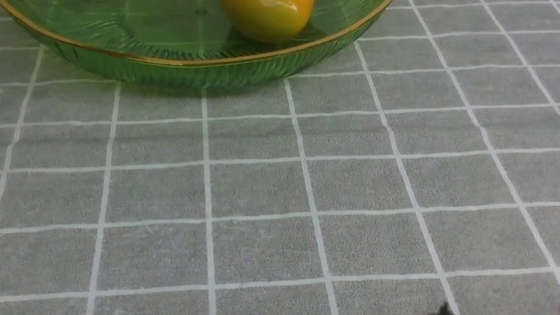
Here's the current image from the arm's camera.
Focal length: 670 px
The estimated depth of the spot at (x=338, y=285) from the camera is 27 cm.
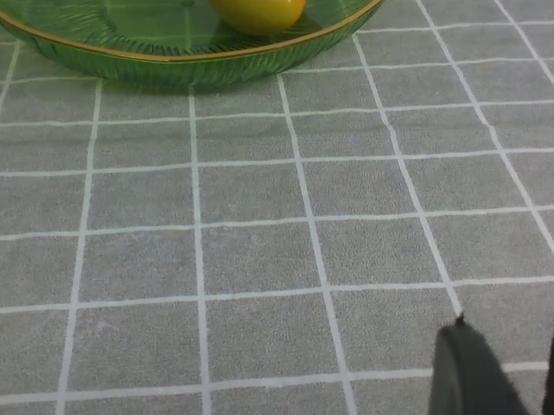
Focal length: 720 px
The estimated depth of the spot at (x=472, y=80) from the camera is 38 cm.
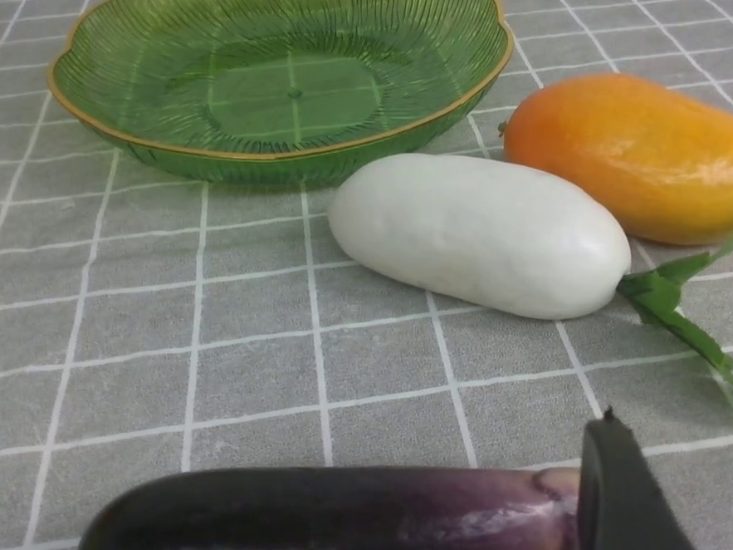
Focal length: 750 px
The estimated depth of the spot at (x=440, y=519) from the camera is 19 cm.
